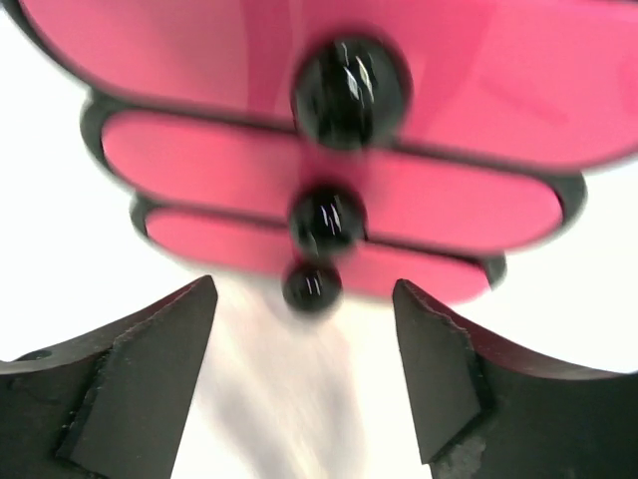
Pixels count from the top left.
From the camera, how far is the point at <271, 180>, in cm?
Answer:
Approximately 15.1cm.
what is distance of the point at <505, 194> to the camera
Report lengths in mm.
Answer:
Approximately 139mm.
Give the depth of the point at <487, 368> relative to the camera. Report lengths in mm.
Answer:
Approximately 70mm.
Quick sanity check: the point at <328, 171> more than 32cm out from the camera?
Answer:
No.
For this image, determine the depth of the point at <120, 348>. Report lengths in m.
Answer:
Approximately 0.081m.
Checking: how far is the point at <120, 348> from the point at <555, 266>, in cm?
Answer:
Approximately 26.6cm.
